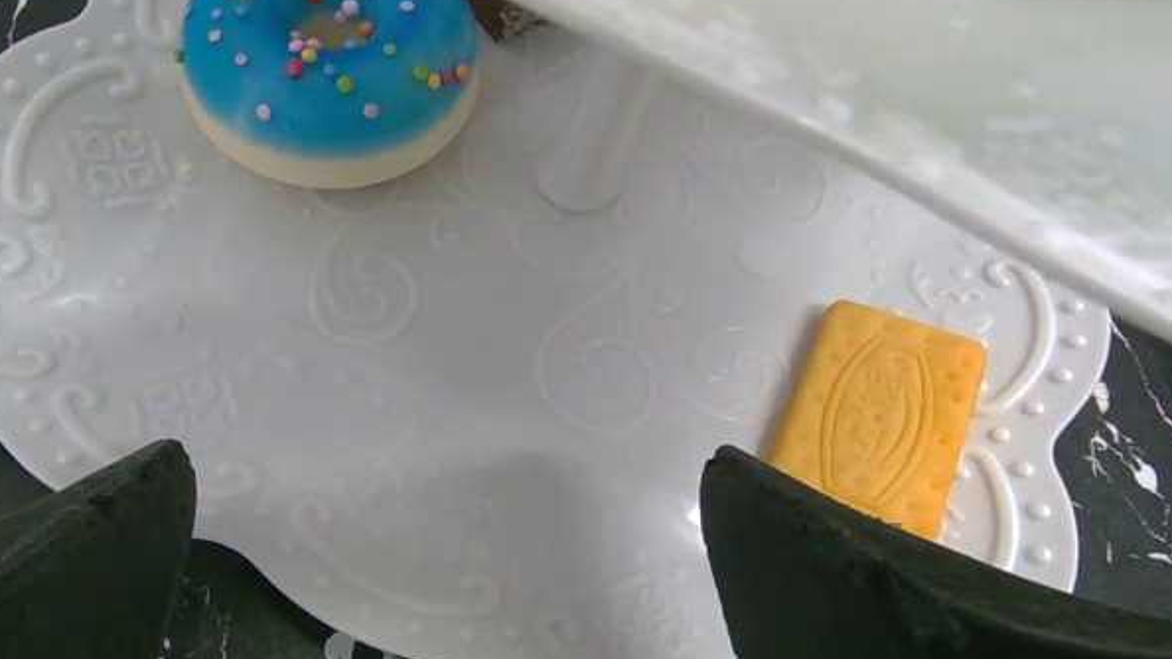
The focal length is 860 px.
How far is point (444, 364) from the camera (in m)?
0.19
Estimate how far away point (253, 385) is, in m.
0.18
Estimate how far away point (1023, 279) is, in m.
0.20
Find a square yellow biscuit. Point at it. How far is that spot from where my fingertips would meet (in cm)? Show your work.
Where the fingertips would meet: at (446, 461), depth ~ 14.9 cm
Square yellow biscuit: at (873, 429), depth ~ 18.2 cm
Ahead = object depth - fingertip depth = 18.2 - 14.9 = 3.3 cm
Right of the fingertips ~ 9.1 cm
Down from the fingertips ~ -0.3 cm
Total distance = sqrt(ahead**2 + right**2 + down**2) = sqrt(3.3**2 + 9.1**2 + (-0.3)**2) = 9.7 cm
